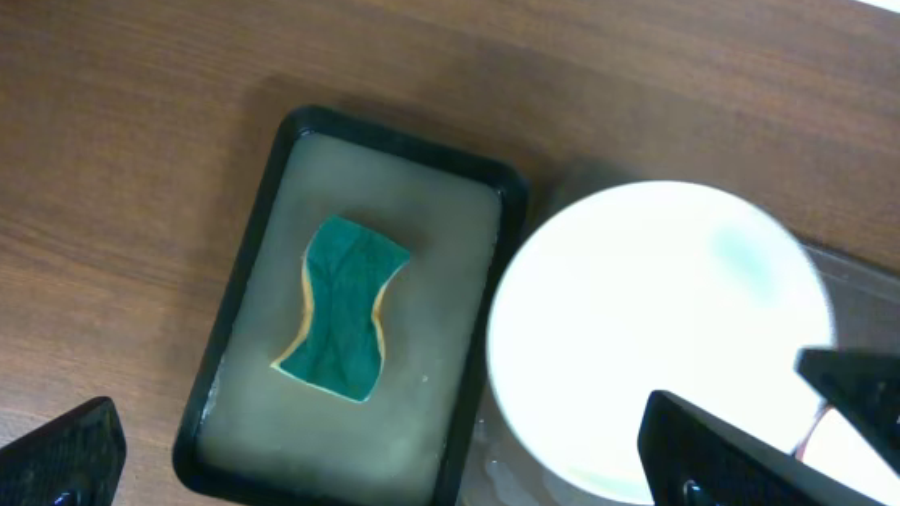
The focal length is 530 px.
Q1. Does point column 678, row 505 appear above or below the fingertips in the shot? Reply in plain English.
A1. Point column 678, row 505 appears below the fingertips in the shot.

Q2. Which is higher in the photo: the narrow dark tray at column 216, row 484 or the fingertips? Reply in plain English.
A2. The fingertips are higher in the photo.

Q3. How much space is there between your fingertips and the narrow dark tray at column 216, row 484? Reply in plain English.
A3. Around 31.4 centimetres, I'd say.

